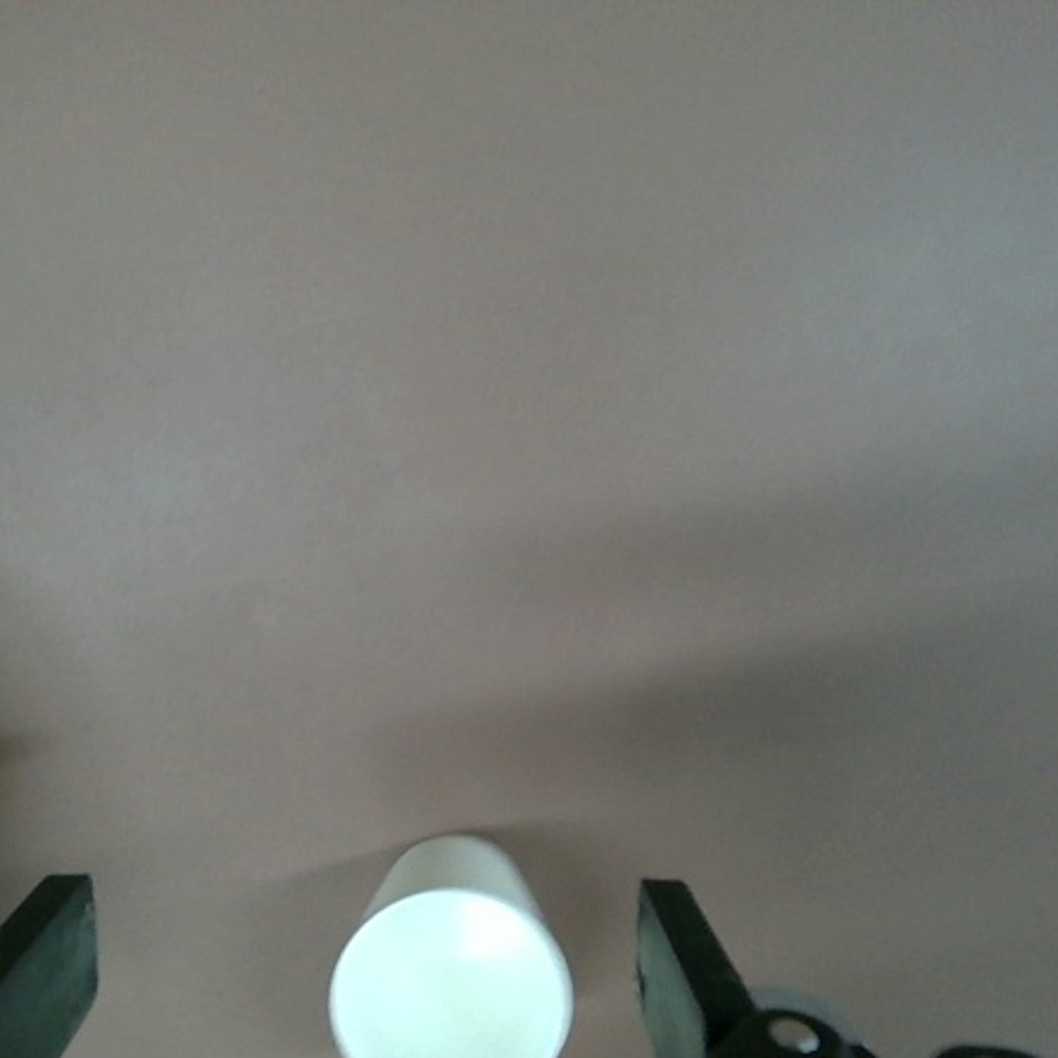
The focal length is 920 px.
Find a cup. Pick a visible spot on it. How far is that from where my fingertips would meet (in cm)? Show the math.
Where the fingertips would meet: at (365, 929), depth ~ 16.4 cm
Cup: at (450, 1004), depth ~ 29.5 cm
Forward = object depth - fingertip depth = 29.5 - 16.4 = 13.1 cm
Right of the fingertips ~ 1.9 cm
Down from the fingertips ~ 7.4 cm
Total distance = sqrt(forward**2 + right**2 + down**2) = sqrt(13.1**2 + 1.9**2 + 7.4**2) = 15.2 cm
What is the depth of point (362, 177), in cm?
36.3
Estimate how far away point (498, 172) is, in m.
0.360
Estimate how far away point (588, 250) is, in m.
0.361
